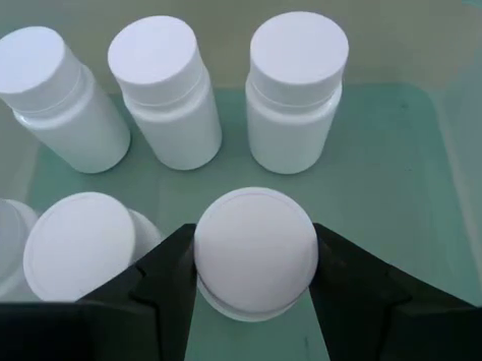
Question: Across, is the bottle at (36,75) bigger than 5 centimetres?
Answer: nope

